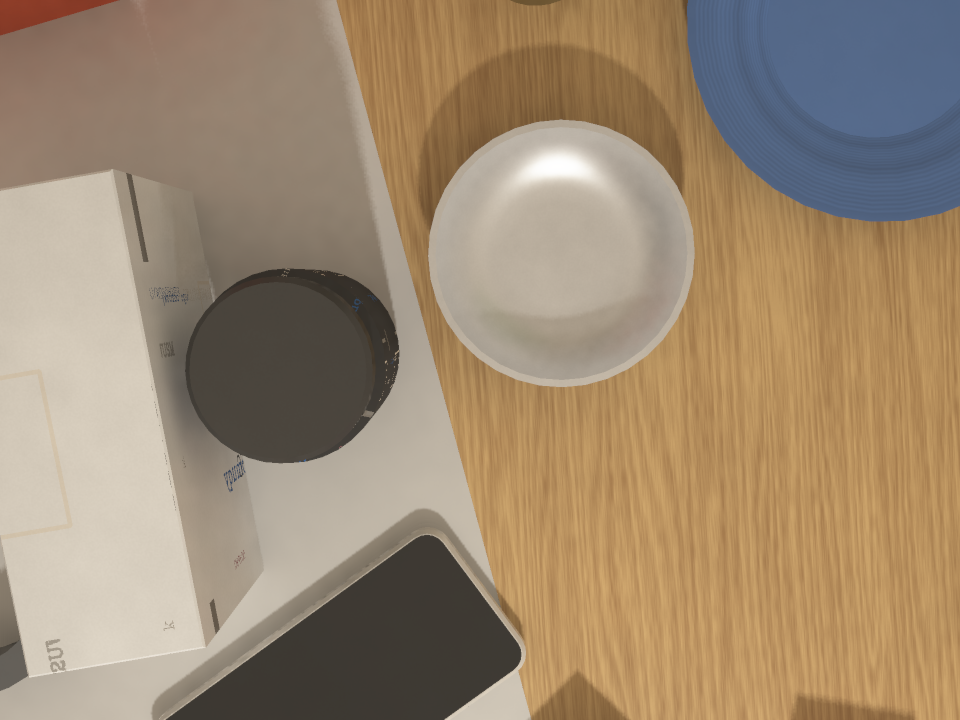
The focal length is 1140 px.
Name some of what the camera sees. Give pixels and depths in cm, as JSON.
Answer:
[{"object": "bowl", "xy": [561, 253], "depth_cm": 48.5}, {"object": "jar", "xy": [291, 364], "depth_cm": 39.6}]

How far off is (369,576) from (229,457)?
79 millimetres

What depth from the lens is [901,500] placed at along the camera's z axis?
49.6cm

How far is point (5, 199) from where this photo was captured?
382 mm

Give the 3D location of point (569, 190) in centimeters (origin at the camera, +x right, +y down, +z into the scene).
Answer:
(3.8, -7.2, 48.3)

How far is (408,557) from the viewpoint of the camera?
19.29 inches

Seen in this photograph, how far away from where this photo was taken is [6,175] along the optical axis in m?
0.487

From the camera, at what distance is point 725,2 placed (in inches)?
18.45

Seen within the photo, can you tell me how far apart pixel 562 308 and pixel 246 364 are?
0.149 metres

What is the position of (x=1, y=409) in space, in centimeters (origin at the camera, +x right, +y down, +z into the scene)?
(-16.3, 1.7, 38.7)

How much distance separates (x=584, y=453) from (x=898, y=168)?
17.8 centimetres

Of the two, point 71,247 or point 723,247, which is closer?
point 71,247

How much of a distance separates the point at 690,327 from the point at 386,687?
20.4 cm

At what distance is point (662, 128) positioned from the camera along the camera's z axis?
485 millimetres

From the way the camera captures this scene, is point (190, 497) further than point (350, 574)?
No

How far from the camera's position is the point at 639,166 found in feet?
1.536

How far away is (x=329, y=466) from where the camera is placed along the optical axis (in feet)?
1.626
